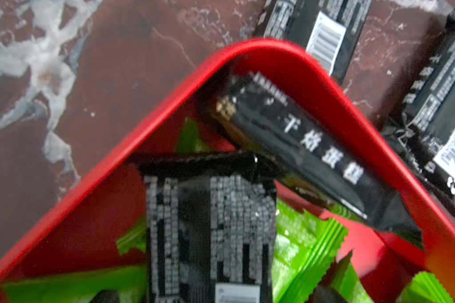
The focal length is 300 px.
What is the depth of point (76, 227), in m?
0.12
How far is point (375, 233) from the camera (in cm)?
14.3
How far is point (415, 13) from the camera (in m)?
0.15
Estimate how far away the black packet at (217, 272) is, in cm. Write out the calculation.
Physical size ≈ 4.0 cm
Opposite edges: (148, 273), (271, 272)
Apparent size = √((271 − 148)² + (273 − 272)²) = 123 px
Depth = focal length × physical size / apparent size = 300 × 4.0 / 123 = 9.8 cm
